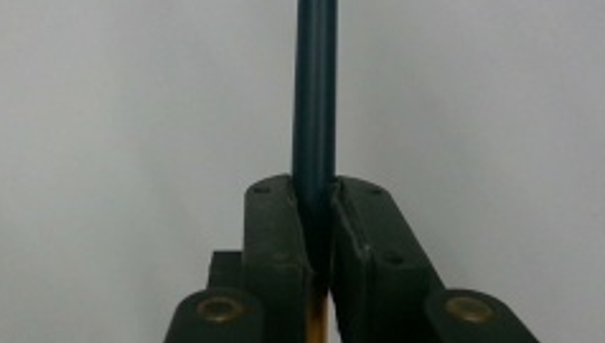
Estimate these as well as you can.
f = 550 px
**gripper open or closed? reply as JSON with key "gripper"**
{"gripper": "closed"}

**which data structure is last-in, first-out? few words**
a stack

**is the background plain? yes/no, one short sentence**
Yes, the background is plain.

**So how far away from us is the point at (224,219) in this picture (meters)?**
I'd say 0.167m.

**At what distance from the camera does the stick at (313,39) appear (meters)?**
The camera is 0.089m from the stick at (313,39).

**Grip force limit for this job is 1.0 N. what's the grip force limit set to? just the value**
1.0 N

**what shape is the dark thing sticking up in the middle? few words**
long, thin, straight rod

